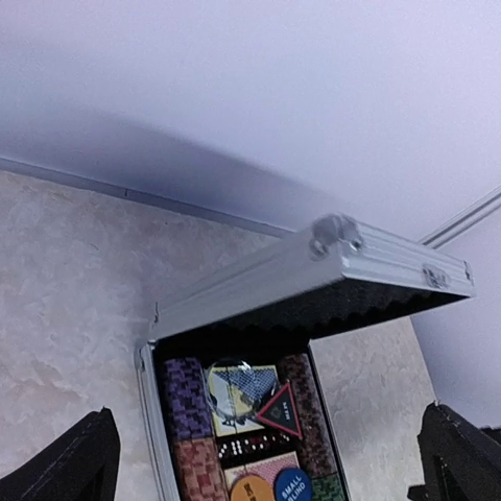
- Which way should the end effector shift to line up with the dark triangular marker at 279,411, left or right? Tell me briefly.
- Pretty sure it's right.
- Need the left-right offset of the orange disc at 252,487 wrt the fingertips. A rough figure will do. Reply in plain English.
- 0.01 m left to line up with the orange disc at 252,487.
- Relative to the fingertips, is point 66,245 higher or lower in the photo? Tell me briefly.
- Point 66,245 is higher in the photo.
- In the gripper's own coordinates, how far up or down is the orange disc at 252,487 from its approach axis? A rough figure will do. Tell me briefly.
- Shift 0.23 m down.
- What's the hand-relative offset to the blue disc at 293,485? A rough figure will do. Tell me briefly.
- Go 0.03 m right, 0.26 m down and 0.12 m forward.
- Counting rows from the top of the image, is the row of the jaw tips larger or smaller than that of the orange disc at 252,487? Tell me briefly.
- The row number is smaller for the jaw tips.
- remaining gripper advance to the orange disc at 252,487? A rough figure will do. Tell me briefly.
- Roughly 0.10 m.
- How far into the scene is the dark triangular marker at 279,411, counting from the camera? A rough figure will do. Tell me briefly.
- It's about 0.34 m away.
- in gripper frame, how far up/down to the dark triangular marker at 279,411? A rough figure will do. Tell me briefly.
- Move 0.21 m down.
